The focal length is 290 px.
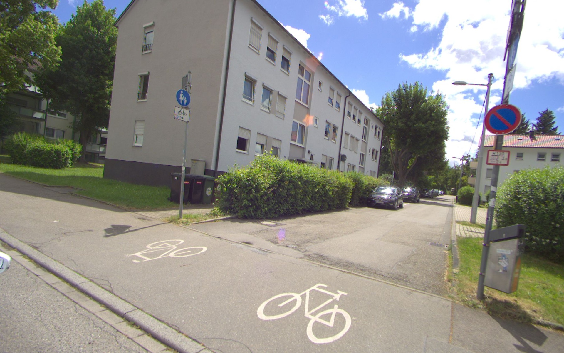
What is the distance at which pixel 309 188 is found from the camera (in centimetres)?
1197

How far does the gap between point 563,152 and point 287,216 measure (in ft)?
161

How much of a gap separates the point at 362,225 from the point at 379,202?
8881 mm

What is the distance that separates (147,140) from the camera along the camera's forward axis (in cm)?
1591

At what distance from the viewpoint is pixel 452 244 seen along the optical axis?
8064mm

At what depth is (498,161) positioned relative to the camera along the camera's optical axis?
44.7 metres

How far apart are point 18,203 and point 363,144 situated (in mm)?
29323

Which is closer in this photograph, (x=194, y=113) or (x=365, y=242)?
(x=365, y=242)

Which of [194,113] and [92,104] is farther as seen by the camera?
[92,104]

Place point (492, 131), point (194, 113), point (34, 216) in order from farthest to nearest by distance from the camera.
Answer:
point (194, 113)
point (34, 216)
point (492, 131)

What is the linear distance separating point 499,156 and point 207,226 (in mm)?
51647

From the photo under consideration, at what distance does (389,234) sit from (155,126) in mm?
12941

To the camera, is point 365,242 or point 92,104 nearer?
point 365,242

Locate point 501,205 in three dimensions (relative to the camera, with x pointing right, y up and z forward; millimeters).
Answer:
(5536, -504, 7342)

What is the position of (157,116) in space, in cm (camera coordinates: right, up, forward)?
(-677, 348, 1556)

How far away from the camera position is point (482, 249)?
22.9 ft

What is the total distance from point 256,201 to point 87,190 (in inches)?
257

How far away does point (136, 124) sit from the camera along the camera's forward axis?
1670cm

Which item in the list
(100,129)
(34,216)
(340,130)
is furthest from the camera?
(100,129)

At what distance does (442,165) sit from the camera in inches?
2295

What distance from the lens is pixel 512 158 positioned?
4364 centimetres

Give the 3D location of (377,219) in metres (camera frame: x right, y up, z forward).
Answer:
(3.99, -1.44, 12.32)

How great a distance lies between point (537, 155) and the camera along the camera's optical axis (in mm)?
42035
